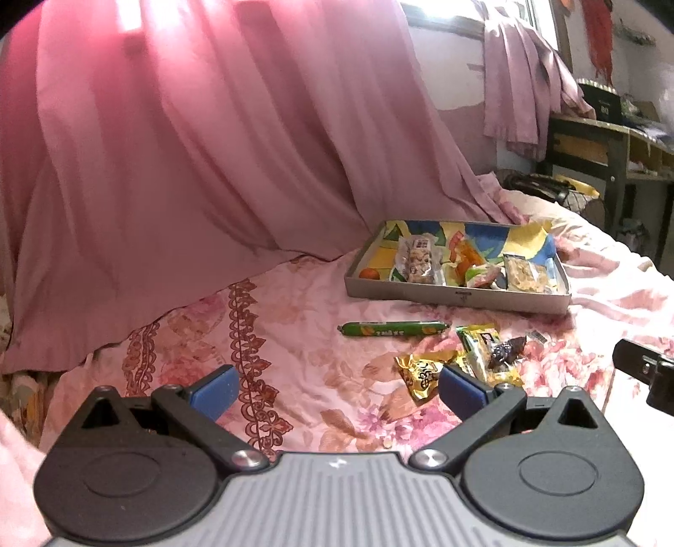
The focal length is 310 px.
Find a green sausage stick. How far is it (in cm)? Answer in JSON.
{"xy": [394, 327], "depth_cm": 40.6}
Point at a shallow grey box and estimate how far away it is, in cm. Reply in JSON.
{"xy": [455, 297], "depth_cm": 42.8}
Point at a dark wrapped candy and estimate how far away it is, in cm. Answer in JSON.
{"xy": [506, 349], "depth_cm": 33.5}
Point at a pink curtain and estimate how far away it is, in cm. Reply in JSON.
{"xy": [190, 147], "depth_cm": 49.4}
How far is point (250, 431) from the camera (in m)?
0.297
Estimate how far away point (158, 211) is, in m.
0.535
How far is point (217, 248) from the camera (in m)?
0.608
